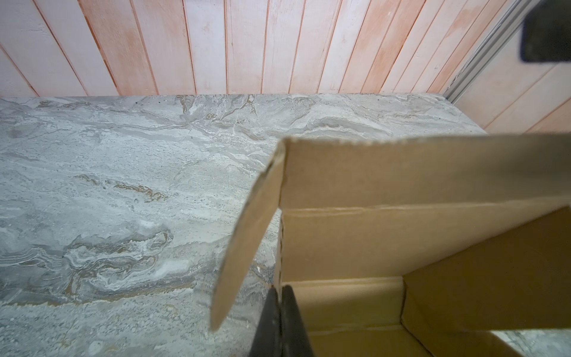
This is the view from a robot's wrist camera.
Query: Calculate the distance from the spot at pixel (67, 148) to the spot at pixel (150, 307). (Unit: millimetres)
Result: Around 262mm.
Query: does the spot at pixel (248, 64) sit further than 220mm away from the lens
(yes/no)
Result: Yes
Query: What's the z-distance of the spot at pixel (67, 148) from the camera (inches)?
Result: 11.6in or so.
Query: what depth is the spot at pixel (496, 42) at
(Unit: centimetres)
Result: 53.6cm from the camera.
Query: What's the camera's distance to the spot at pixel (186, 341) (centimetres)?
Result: Roughly 19.2cm.
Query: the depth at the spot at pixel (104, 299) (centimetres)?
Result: 20.1cm from the camera.
